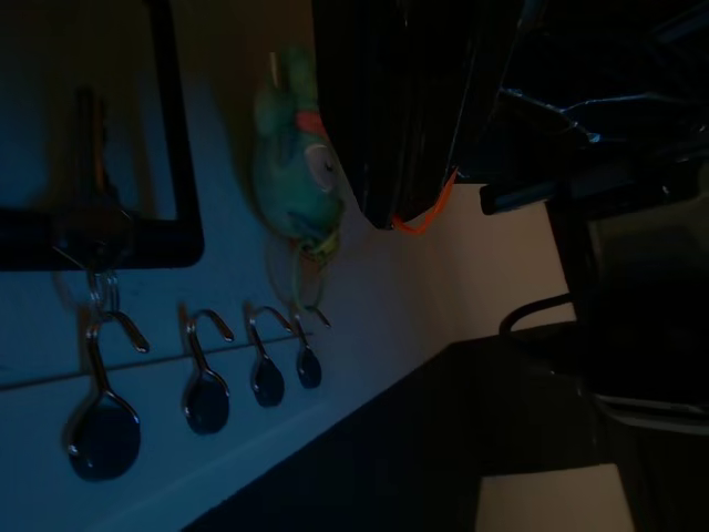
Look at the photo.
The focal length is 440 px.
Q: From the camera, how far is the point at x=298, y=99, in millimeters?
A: 207 millimeters.
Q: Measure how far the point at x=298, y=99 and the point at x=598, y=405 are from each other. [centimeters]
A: Estimated: 18.0 centimeters.
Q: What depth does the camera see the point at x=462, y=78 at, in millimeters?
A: Roughly 64 millimeters.
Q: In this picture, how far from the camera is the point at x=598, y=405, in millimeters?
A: Roughly 154 millimeters from the viewpoint.
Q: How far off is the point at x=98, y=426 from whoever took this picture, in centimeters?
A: 11.4 centimeters or so.
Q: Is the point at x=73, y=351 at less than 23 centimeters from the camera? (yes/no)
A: Yes.
